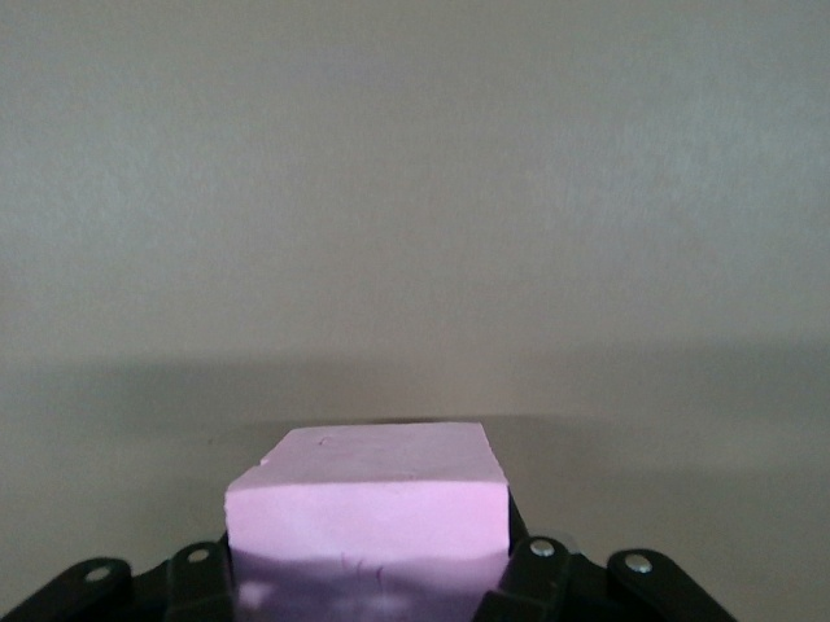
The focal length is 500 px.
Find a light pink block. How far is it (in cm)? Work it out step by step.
Pixel: (361, 524)
Edge pixels: (227, 522), (507, 522)
Span in pixels = 507 - 227 = 280 px
Physical span ≈ 6.2 cm
Depth = focal length × physical span / span in pixels = 500 × 6.2 / 280 = 11.1 cm
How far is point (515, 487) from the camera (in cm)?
20.7
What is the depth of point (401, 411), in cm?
20.8
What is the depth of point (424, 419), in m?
0.209
